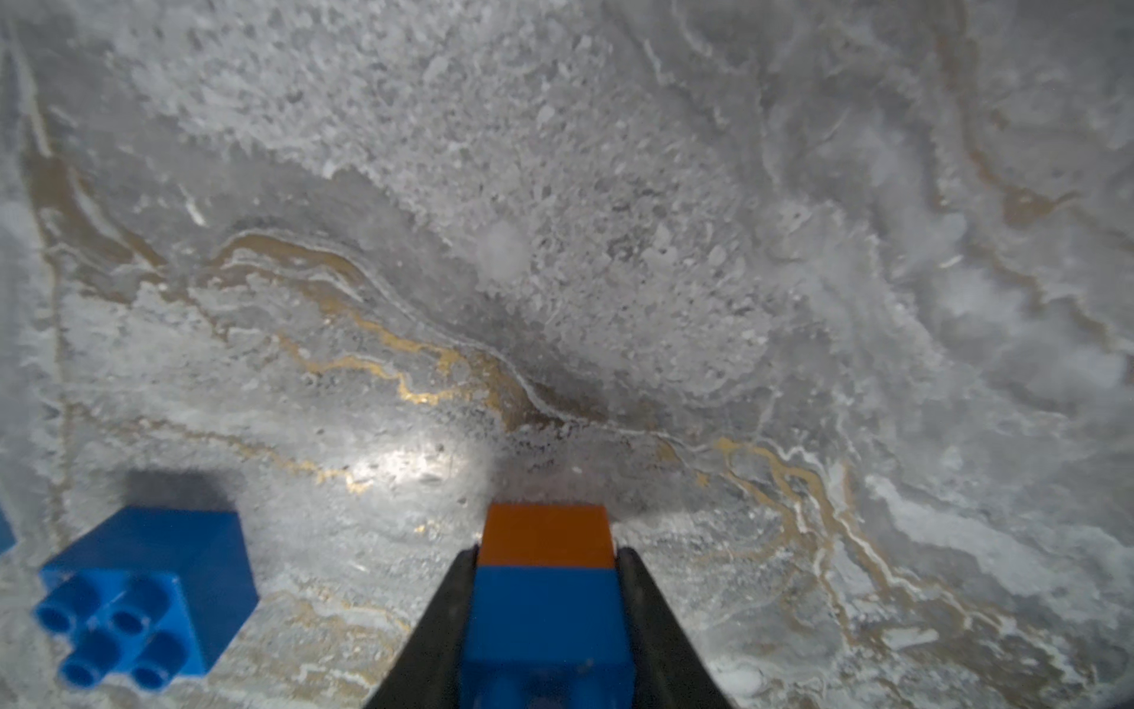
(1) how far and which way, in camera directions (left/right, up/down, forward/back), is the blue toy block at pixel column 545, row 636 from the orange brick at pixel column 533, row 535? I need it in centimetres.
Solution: 0.3 cm right, 0.8 cm down, 1.9 cm back
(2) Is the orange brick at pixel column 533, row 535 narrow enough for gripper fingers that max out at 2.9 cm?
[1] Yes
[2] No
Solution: 1
